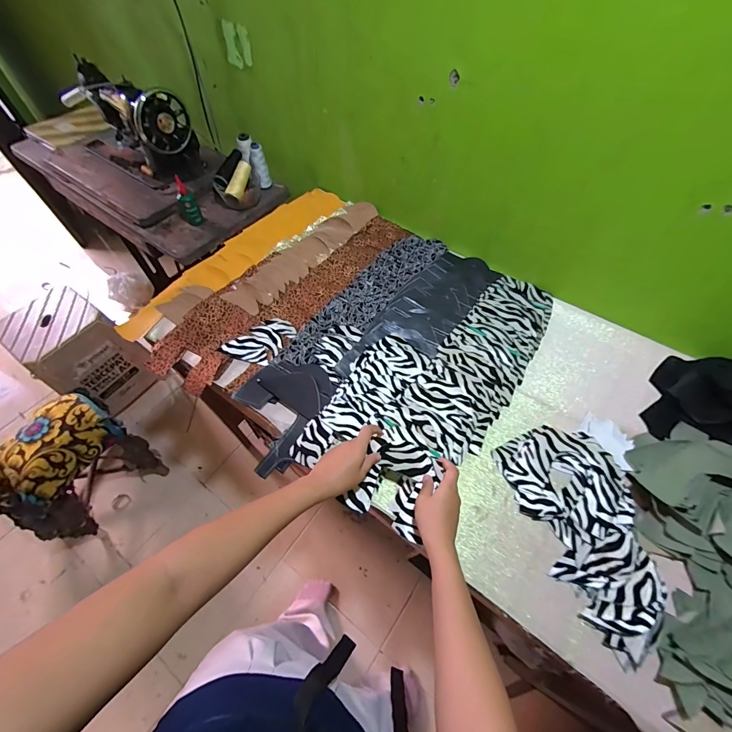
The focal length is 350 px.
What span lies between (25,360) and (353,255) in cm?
112.5

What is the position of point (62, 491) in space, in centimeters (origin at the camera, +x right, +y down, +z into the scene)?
(-87.9, 36.2, 101.3)

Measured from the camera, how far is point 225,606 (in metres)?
1.091

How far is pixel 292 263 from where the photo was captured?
33.11 inches

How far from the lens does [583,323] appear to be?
0.756m

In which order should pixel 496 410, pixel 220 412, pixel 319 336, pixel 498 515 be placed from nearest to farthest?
pixel 498 515
pixel 496 410
pixel 319 336
pixel 220 412

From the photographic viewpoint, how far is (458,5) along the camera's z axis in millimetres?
569

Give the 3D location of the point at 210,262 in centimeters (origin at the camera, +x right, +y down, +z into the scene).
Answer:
(-36.8, -24.5, 82.5)

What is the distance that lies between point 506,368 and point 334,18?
769 millimetres

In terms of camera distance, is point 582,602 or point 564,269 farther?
point 564,269

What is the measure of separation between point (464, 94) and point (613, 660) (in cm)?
92.3

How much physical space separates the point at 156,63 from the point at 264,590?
1.697 m

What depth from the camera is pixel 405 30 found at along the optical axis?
2.037 feet

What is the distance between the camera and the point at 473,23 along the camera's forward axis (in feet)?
1.900

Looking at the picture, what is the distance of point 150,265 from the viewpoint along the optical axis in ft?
5.107

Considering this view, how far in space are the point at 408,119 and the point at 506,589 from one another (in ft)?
2.845

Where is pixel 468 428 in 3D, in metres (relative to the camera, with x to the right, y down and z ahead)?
(0.182, 0.110, 0.620)

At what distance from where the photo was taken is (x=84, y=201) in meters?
1.086

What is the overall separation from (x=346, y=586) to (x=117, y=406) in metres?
1.133

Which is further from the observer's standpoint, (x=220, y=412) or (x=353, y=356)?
(x=220, y=412)

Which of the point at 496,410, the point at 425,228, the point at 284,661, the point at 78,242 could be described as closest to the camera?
the point at 284,661

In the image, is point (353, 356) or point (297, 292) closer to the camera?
point (353, 356)

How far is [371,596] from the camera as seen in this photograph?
44.95 inches
